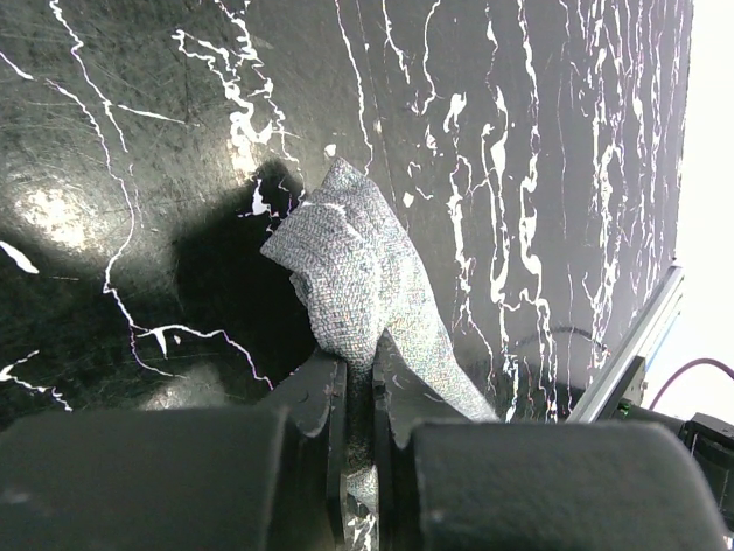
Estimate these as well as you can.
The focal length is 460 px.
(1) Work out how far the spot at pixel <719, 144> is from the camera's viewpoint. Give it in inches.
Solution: That's 21.8in.
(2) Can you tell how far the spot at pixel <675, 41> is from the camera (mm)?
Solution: I'd say 458mm.
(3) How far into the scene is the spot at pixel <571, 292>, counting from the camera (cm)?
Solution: The depth is 35.9cm.
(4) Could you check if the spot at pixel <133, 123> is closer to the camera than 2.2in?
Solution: No.
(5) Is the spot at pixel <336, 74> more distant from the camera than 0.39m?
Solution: No.
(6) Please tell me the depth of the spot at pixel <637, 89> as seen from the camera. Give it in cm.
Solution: The camera is 40.0cm from the spot at pixel <637, 89>.
